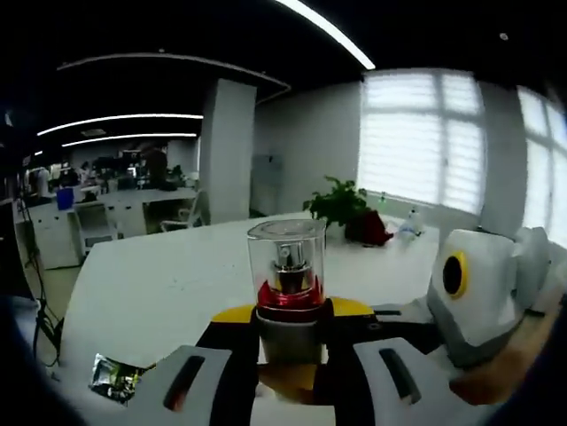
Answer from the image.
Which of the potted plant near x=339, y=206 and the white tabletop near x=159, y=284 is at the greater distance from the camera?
potted plant
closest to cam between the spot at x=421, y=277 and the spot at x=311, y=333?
spot at x=311, y=333
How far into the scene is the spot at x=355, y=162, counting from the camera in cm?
246.5
